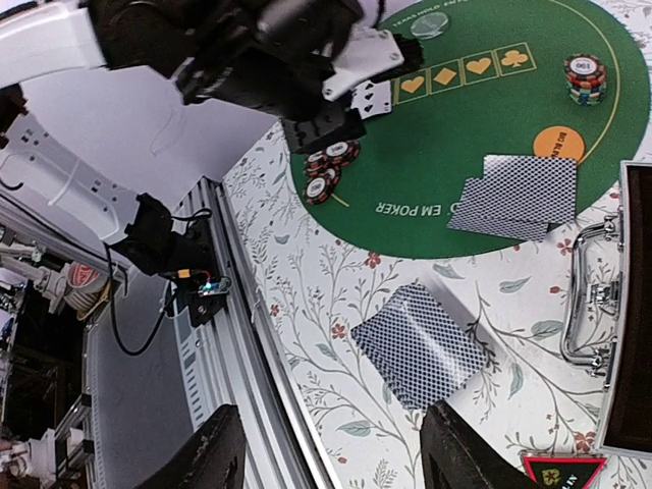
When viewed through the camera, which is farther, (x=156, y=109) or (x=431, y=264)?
(x=156, y=109)

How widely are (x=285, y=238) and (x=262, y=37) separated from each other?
267 millimetres

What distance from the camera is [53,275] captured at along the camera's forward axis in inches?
40.04

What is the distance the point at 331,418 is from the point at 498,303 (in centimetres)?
17.5

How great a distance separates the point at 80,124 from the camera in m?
0.483

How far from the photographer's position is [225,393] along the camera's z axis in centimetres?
37.2

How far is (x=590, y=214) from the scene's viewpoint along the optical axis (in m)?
0.224

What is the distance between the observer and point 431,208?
0.316 meters

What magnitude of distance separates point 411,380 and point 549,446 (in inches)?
4.60

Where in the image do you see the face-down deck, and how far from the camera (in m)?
(428, 343), 0.244 m

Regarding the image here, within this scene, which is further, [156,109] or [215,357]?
[156,109]

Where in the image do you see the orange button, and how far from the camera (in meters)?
(558, 144), 0.257 meters

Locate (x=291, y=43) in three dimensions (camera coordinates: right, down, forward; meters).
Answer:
(-0.022, -0.124, 0.192)

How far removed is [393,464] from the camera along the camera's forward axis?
235 millimetres

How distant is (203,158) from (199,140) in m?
0.041

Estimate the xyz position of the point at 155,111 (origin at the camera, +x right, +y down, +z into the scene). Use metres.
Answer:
(-0.304, -0.231, 0.532)

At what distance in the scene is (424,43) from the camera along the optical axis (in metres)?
0.433

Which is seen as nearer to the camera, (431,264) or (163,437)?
(431,264)

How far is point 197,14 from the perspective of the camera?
0.178m
